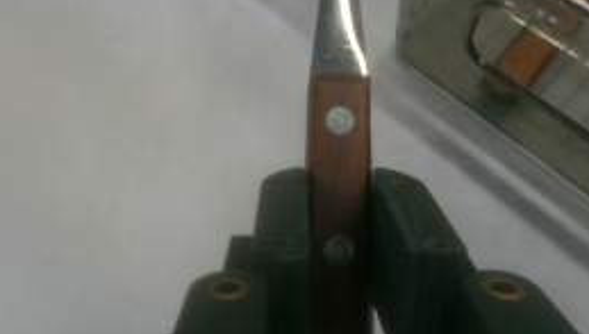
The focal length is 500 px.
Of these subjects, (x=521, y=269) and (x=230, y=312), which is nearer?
(x=230, y=312)

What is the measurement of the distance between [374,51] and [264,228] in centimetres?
15.7

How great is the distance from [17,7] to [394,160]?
0.202 meters

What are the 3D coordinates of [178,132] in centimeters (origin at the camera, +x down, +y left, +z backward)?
(-1.5, 5.0, -21.3)

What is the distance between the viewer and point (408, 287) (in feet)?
0.228

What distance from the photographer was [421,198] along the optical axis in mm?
83

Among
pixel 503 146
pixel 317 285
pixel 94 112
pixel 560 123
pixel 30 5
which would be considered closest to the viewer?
pixel 317 285

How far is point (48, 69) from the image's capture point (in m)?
0.233

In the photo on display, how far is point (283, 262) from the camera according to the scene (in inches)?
2.69

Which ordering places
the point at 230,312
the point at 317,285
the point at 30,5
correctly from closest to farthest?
the point at 230,312
the point at 317,285
the point at 30,5

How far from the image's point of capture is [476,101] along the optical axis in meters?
0.190

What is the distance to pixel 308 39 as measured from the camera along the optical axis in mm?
222

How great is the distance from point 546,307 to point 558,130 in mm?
121

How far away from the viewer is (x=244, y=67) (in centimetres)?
22.1

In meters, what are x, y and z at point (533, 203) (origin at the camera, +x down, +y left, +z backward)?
(0.014, -0.089, -0.184)

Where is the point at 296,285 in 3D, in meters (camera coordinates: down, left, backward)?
(0.017, 0.000, -0.069)

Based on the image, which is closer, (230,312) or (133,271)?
(230,312)

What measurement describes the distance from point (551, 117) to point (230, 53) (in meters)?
0.133

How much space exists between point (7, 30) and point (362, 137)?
0.228m

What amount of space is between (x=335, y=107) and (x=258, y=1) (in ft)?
0.533

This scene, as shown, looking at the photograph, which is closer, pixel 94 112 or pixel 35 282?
pixel 35 282

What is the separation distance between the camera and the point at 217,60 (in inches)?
8.80

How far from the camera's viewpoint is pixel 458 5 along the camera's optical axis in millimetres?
157
